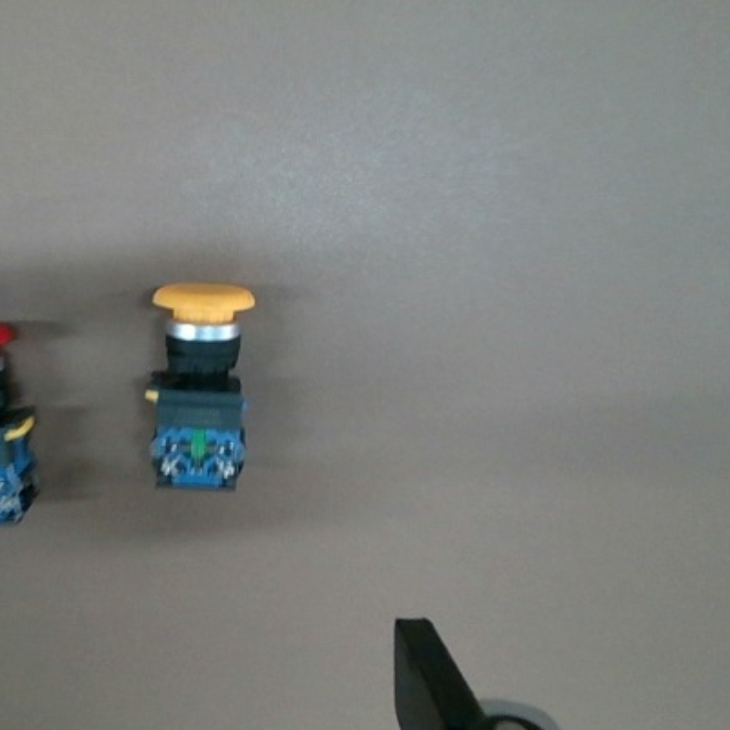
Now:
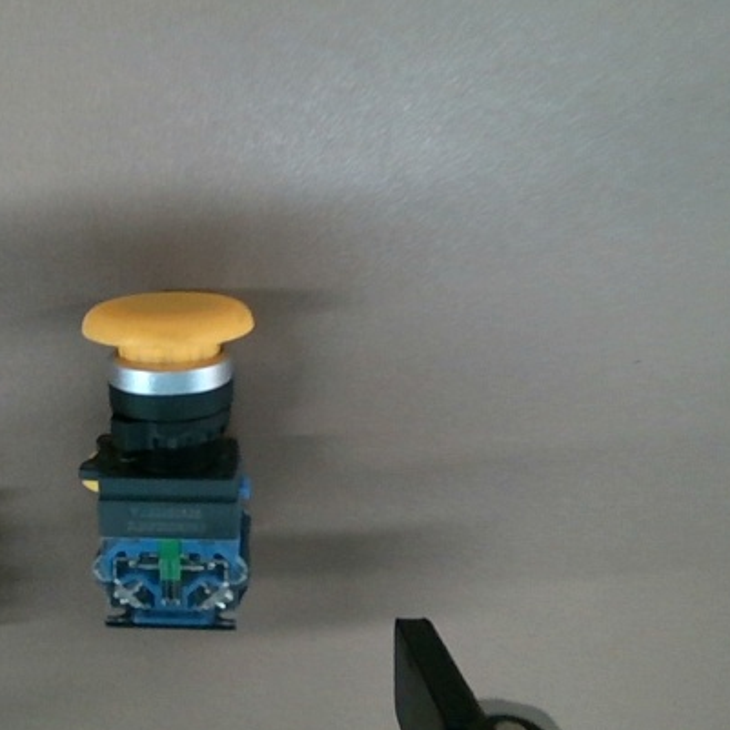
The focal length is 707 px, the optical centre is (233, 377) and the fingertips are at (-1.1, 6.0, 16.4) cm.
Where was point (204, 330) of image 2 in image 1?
[228, 302]
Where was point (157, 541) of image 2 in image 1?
[191, 431]
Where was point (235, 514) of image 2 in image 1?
[240, 415]
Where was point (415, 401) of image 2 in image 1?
[356, 360]
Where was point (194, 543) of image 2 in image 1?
[214, 433]
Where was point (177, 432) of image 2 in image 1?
[208, 363]
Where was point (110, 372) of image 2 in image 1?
[167, 326]
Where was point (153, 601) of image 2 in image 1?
[186, 471]
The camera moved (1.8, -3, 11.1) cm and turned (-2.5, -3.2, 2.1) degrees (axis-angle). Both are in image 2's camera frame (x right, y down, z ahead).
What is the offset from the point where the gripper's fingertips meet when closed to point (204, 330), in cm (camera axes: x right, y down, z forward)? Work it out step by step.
Same point in image 1: (228, 302)
Lens distortion: small
With the camera's turn undone = (228, 302) rotated by (2.5, 3.2, -2.1) degrees = (264, 270)
Disparity in x = 264 − 204 = 60 px
Pixels from centre = 264 − 233 = 31 px
Depth = (focal length × move right − pixels from centre × move ahead) ÷ disparity = (707 × 1.8 − 31 × 11.1) ÷ 60 = (1272.6 − 344.1) ÷ 60 = 928.5 ÷ 60 = 15.5 cm
Right of the camera = (x − centre x) × depth ÷ focal length = (204 − 233) × 15.5 ÷ 707 = -0.6 cm
Down from the camera = (y − centre y) × depth ÷ focal length = (330 − 377) × 15.5 ÷ 707 = -1.0 cm
From the fingertips = (right, down, depth) − fingertips = (-0.6, -1.0, 15.5) − (-1.1, 6.0, 16.4) = (0.5, -7.0, -0.9) cm
Would closing now pinch that exact spot? no
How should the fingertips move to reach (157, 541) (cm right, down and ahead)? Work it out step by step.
Same point in image 1: (191, 431)
Lens distortion: small
With the camera's turn undone = (191, 431) rotated by (2.5, 3.2, -2.1) degrees = (232, 401)
Disparity in y = 401 − 541 = -140 px
Pixels from centre = 401 − 377 = 24 px
Depth = (focal length × move down − pixels from centre × move ahead) ÷ disparity = (707 × (-3) − 24 × 11.1) ÷ (-140) = (-2121 − 266.4) ÷ (-140) = -2387.4 ÷ (-140) = 17.1 cm
Right of the camera = (x − centre x) × depth ÷ focal length = (157 − 233) × 17.1 ÷ 707 = -1.8 cm
Down from the camera = (y − centre y) × depth ÷ focal length = (541 − 377) × 17.1 ÷ 707 = 4.0 cm
From the fingertips = (right, down, depth) − fingertips = (-1.8, 4.0, 17.1) − (-1.1, 6.0, 16.4) = (-0.7, -2.0, 0.7) cm
Would closing now pinch that exact spot? no
